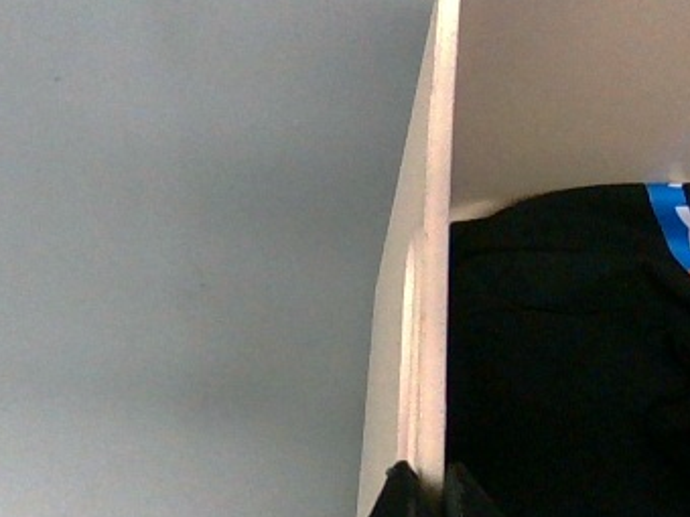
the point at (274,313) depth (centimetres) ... 32.0
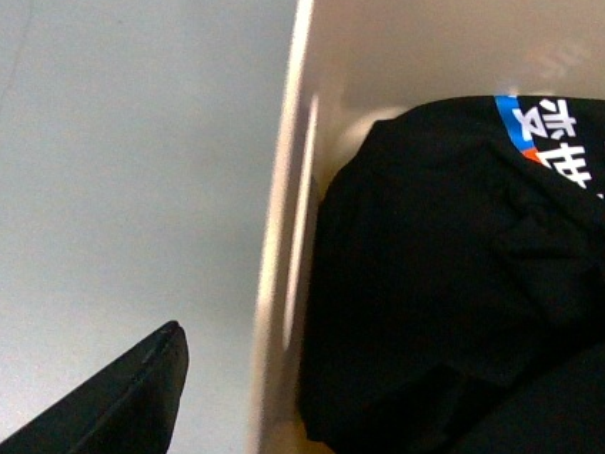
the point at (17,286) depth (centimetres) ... 34.6
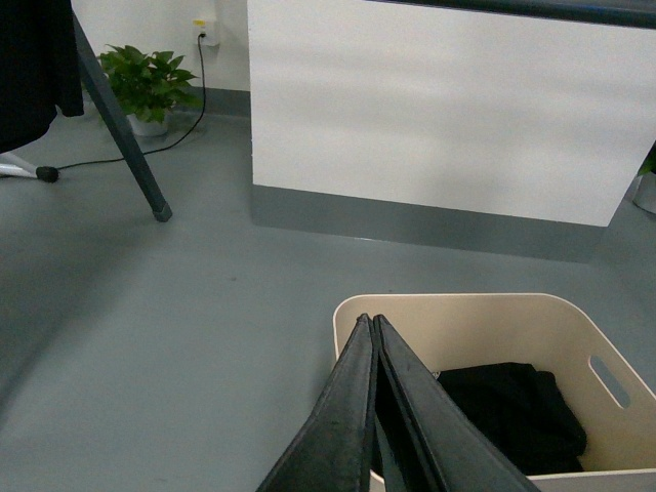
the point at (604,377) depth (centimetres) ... 60.4
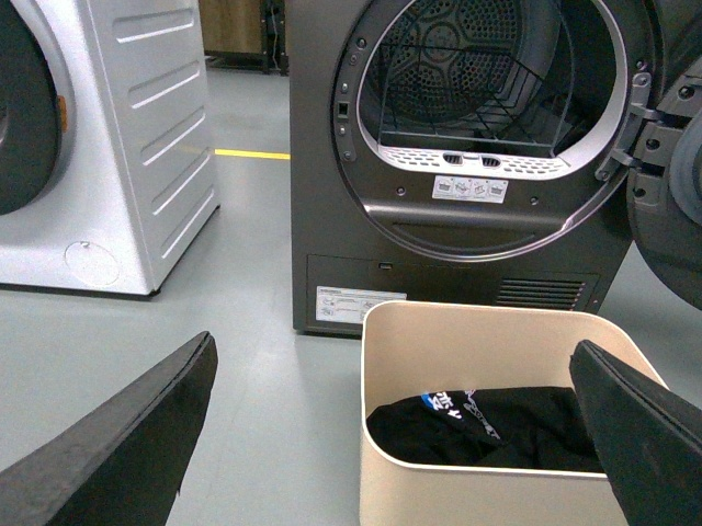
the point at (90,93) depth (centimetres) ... 72.2
